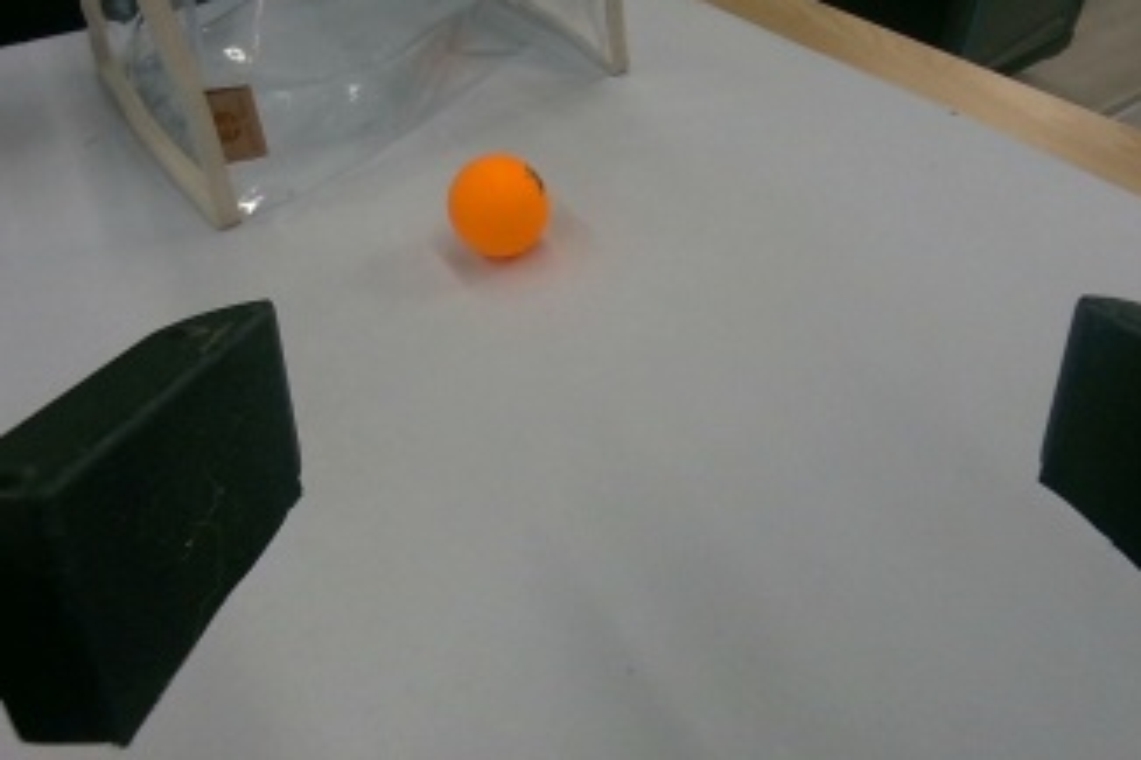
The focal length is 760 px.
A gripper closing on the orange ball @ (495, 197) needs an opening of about 38 mm.
